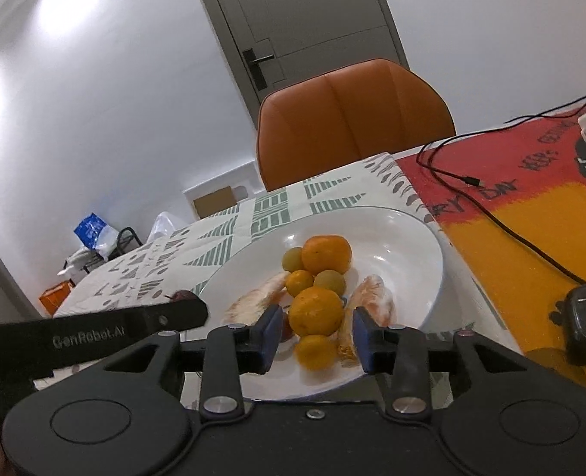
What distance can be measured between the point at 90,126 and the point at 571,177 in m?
2.15

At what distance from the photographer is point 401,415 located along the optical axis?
0.05m

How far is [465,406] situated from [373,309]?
15.6 centimetres

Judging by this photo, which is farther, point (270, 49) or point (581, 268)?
point (270, 49)

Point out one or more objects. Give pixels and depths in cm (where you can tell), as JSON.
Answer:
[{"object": "red fruit", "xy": [184, 296]}, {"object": "black cable", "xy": [519, 237]}, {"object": "orange", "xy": [316, 311], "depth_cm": 21.5}]

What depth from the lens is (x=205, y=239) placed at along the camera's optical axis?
482 millimetres

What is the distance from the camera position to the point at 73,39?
132.0 cm

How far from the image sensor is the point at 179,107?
159.1 cm

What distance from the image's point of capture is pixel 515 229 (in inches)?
9.64

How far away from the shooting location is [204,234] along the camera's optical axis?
19.93 inches

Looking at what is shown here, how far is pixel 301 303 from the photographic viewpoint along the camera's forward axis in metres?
0.22

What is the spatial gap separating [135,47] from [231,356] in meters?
1.93

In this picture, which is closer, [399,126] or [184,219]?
[399,126]

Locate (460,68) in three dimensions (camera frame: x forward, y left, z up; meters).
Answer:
(0.980, -0.629, 0.653)

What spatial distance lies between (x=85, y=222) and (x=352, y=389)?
2.10 m

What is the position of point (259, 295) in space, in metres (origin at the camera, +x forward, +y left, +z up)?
(0.262, 0.028, -0.047)

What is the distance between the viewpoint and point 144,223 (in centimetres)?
191.0

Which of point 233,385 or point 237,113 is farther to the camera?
point 237,113
